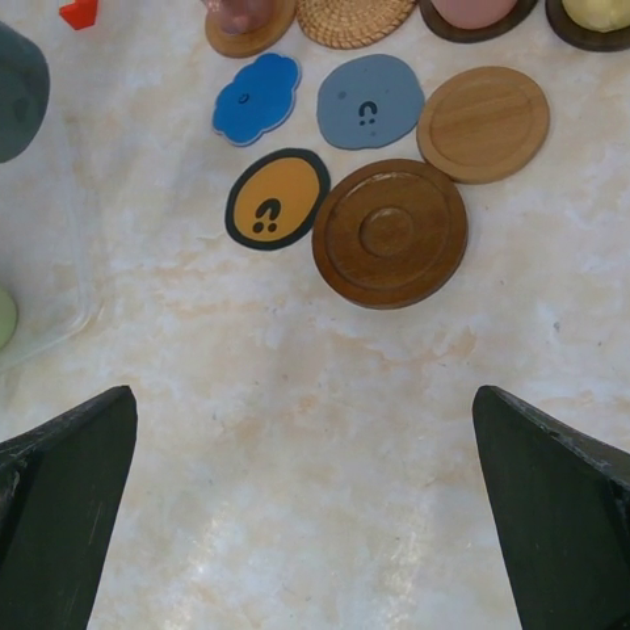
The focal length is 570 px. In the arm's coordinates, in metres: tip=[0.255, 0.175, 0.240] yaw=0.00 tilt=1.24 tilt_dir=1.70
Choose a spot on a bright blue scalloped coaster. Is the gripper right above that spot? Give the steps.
Bright blue scalloped coaster: pixel (255, 101)
Going straight down, the gripper lands at: (438, 469)
Gap right in the picture ≈ -0.128 m
Gap up in the picture ≈ 0.303 m
Picture right, in the arm's axes = (cos(yaw), sin(yaw)) = (cos(0.00), sin(0.00)) = (1.000, 0.000)
Picture up, in the arm's axes = (-sin(yaw), cos(yaw)) = (0.000, 1.000)
Move = gap right × picture right + gap up × picture up = -0.128 × (1.000, 0.000) + 0.303 × (0.000, 1.000) = (-0.128, 0.303) m
New position = tip + move = (0.255, 0.175) + (-0.128, 0.303) = (0.127, 0.478) m
Length of the move = √((-0.128)² + 0.303²) = 0.329 m
Lined up (within 0.02 m)? 0.329 ≥ 0.02, so no
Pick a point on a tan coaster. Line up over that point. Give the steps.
Tan coaster: pixel (483, 127)
Going straight down, the gripper lands at: (438, 469)
Gap right in the picture ≈ 0.051 m
Gap up in the picture ≈ 0.227 m
Picture right, in the arm's axes = (cos(yaw), sin(yaw)) = (cos(0.00), sin(0.00)) = (1.000, 0.000)
Picture up, in the arm's axes = (-sin(yaw), cos(yaw)) = (0.000, 1.000)
Move = gap right × picture right + gap up × picture up = 0.051 × (1.000, 0.000) + 0.227 × (0.000, 1.000) = (0.051, 0.227) m
New position = tip + move = (0.255, 0.175) + (0.051, 0.227) = (0.306, 0.402) m
Length of the move = √(0.051² + 0.227²) = 0.233 m
Lined up before moving (within 0.02 m)? 0.233 ≥ 0.02, so no
